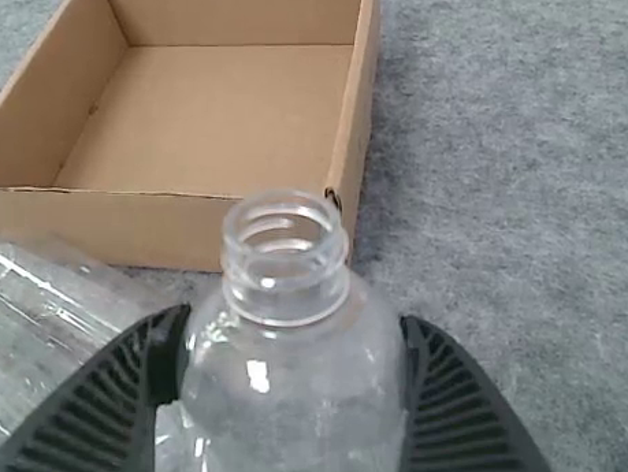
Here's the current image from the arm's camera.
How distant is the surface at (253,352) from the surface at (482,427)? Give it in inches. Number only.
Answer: 1.5
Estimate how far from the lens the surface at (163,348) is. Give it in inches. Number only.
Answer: 4.4
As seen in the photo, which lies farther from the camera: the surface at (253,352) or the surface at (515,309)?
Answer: surface at (515,309)
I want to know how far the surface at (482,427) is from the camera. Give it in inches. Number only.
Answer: 3.7
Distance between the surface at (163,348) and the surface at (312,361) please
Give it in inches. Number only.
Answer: 1.1
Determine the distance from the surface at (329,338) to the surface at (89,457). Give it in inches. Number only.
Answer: 1.6
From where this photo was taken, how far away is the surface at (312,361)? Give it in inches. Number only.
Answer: 4.2
